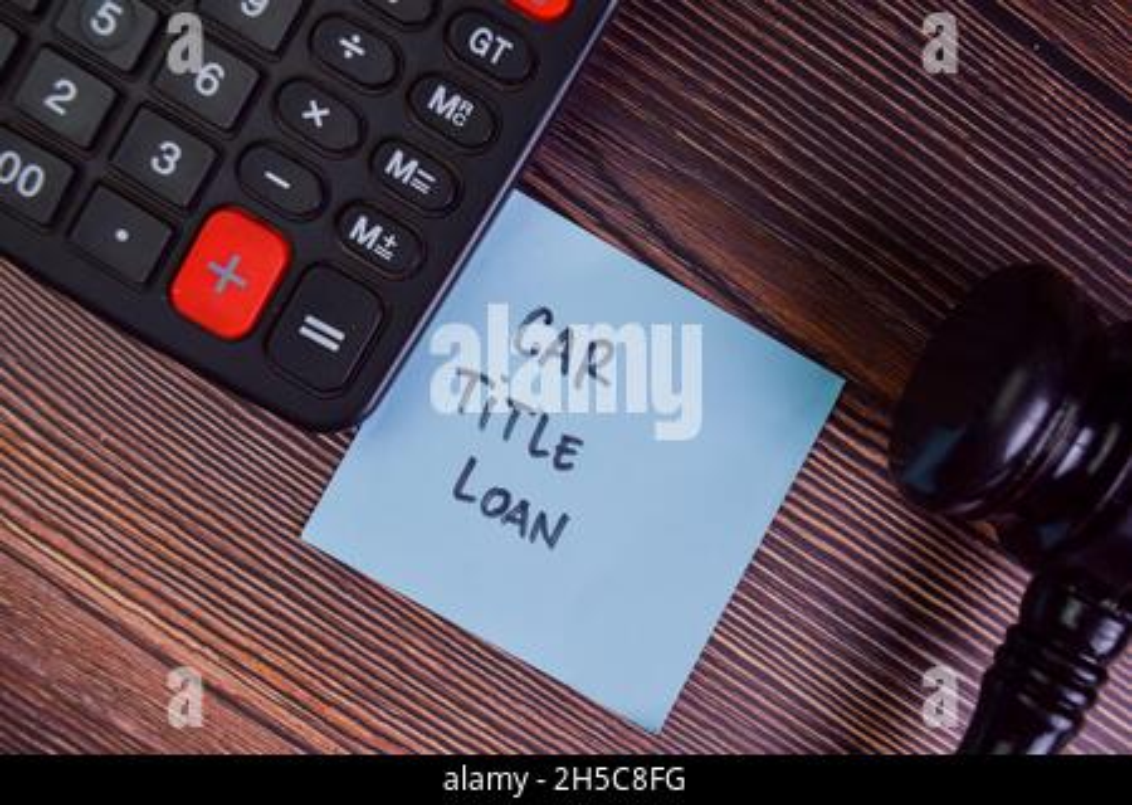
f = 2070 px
> depth of the blue sticky note
No need to be exact.
Approximately 40 centimetres
> What distance is the minus key at pixel (x=280, y=182) from the camera at? No need to be exact.
Approximately 36 centimetres
> Check whether the distance from the camera to the plus key at pixel (x=230, y=275) is below 90 centimetres.
Yes
> Compute the depth of the numeric key at pixel (x=164, y=159) in camera coordinates. No need to be exact.
Approximately 36 centimetres
